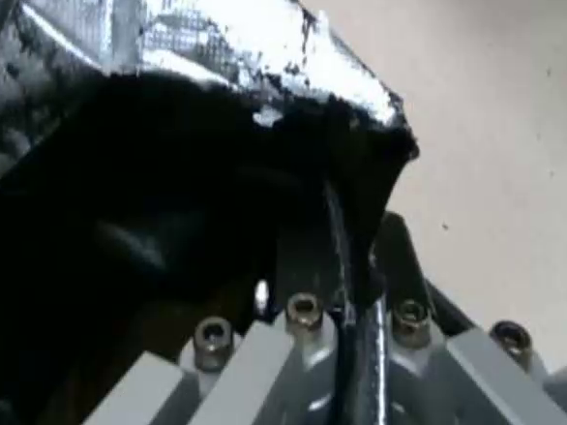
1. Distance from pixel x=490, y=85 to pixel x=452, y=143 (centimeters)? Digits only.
6.2
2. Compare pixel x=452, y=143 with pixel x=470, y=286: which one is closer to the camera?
pixel x=452, y=143
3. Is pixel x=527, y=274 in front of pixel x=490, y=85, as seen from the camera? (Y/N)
N.
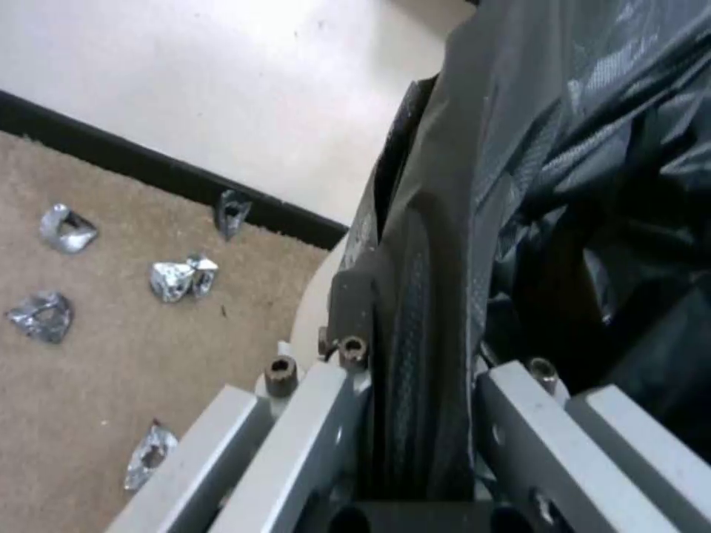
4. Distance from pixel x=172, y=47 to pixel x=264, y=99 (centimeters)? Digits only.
12.1
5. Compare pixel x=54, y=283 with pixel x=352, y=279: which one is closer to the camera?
pixel x=352, y=279
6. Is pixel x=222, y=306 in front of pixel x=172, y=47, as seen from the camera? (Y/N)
N.
